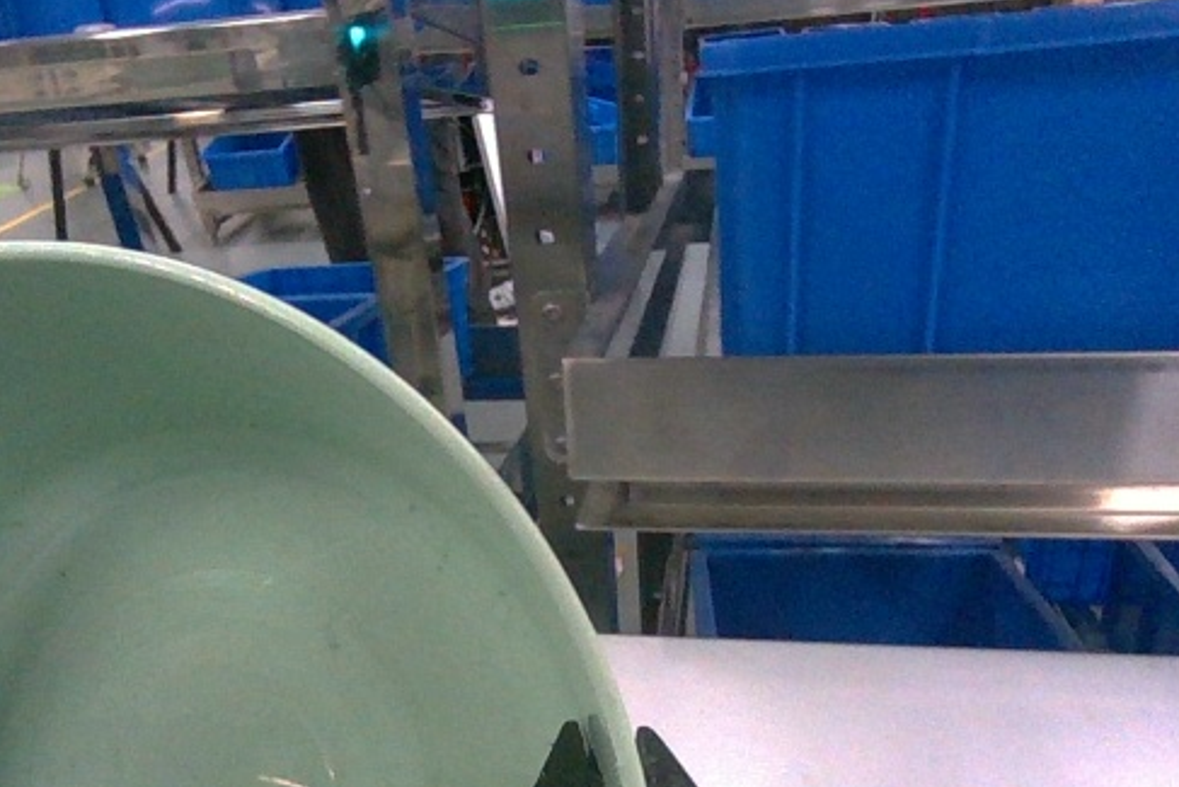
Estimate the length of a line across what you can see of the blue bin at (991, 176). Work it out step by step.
Real size ≈ 15.4 cm
Opposite edges: (987, 19), (997, 350)
Size in the image = sqrt((997 - 987)^2 + (350 - 19)^2) = 331 px
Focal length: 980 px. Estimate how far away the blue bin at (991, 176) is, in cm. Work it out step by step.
Distance from the camera = focal length * real size / size in the image = 980 * 15.4 / 331 = 45.6 cm
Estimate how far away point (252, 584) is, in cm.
12.5
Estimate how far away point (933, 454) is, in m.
0.511
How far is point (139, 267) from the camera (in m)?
0.075
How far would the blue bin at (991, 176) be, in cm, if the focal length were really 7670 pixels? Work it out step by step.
Distance from the camera = focal length * real size / size in the image = 7670 * 15.4 / 331 = 356.9 cm
